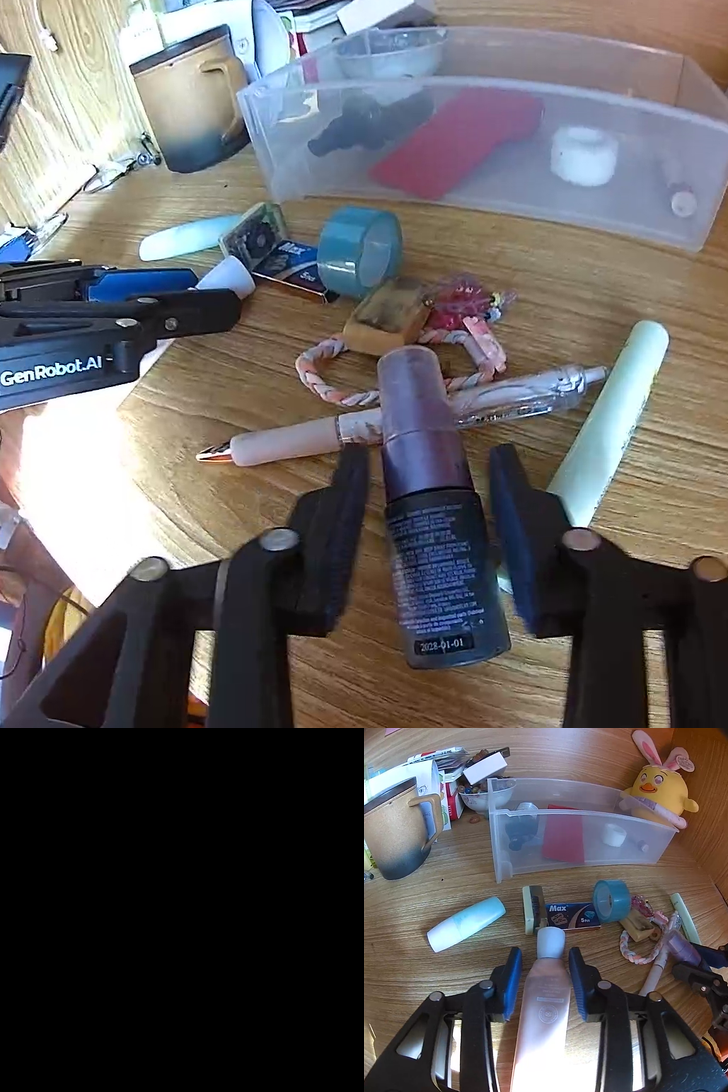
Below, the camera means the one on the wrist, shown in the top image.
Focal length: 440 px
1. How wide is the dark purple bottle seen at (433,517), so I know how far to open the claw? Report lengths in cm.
2.3 cm
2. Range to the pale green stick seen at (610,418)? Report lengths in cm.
12.8 cm
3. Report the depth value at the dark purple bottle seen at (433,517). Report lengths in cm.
9.5 cm
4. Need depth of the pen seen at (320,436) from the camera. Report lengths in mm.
137 mm
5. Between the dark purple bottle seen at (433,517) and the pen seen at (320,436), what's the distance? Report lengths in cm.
5.6 cm
